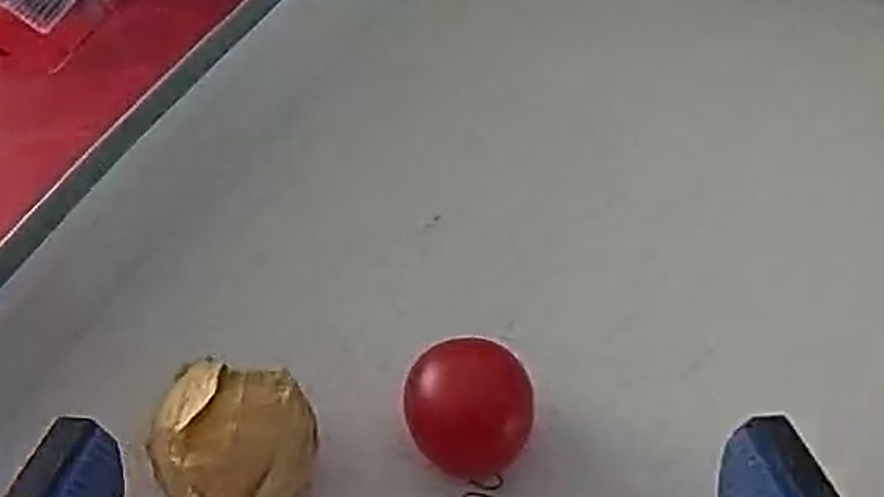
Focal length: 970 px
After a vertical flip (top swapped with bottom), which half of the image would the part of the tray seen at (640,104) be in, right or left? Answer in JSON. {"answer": "right"}
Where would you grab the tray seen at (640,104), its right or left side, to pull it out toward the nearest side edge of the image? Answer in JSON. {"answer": "right"}
